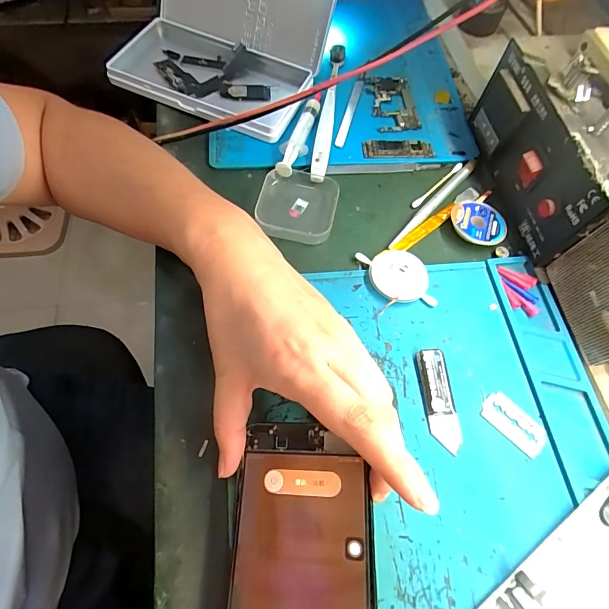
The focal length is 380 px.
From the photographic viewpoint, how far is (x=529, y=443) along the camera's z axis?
0.245 meters

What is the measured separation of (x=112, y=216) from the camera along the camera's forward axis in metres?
0.271

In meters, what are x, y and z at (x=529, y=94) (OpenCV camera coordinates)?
(0.163, -0.152, 0.277)

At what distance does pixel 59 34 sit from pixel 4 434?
90.6 centimetres

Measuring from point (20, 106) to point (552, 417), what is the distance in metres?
0.437

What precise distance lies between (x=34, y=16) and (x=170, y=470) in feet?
3.410

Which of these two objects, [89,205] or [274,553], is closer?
[274,553]

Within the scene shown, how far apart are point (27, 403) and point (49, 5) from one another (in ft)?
3.012

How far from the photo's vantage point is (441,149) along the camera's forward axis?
0.350m

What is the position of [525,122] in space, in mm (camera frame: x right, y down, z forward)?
(164, -135, 283)

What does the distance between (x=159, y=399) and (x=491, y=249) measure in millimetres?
272

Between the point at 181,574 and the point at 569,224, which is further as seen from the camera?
the point at 569,224

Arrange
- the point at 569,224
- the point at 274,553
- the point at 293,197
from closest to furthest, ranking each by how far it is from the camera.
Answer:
the point at 274,553 → the point at 569,224 → the point at 293,197

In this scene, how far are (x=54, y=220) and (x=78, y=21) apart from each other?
0.564m

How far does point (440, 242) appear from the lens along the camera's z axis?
1.031ft

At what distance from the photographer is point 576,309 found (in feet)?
0.904

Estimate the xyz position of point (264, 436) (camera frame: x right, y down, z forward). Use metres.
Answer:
(-0.024, 0.079, 0.226)

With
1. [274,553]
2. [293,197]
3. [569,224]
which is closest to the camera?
[274,553]

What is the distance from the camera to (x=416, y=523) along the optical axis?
0.223 meters

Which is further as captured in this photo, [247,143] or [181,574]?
[247,143]

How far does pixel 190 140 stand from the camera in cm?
32.9

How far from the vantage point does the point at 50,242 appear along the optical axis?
1143mm

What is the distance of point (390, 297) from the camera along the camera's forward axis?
0.920ft
